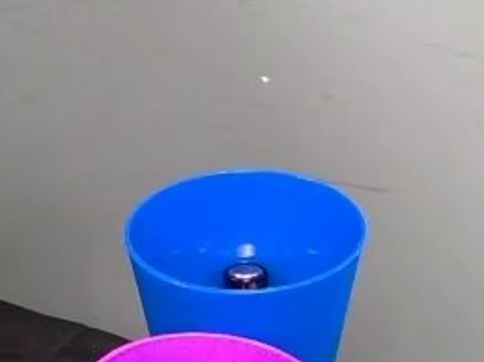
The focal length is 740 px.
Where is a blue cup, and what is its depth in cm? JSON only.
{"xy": [290, 224], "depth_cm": 22.1}
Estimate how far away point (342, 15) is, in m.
0.566
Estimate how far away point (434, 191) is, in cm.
60.6
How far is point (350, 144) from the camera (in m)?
0.620
